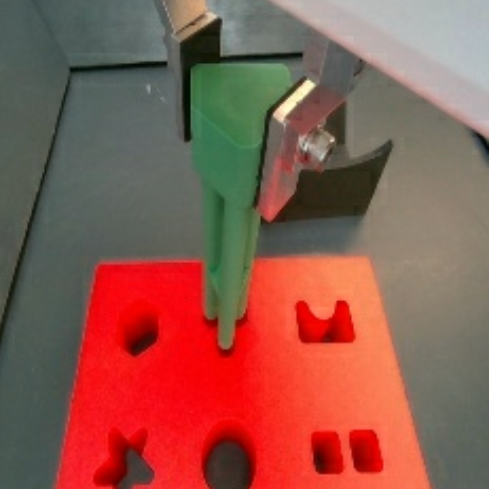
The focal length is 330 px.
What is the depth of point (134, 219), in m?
0.364
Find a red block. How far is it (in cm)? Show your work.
Location: (312, 386)
Edge pixels: (77, 375), (399, 375)
Span in the image = 399 - 77 = 322 px
Physical span ≈ 22.7 cm
Distance = focal length · physical span / span in the image = 330 · 22.7 / 322 = 23.3 cm
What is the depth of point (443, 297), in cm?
31.2
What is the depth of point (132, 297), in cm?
26.4
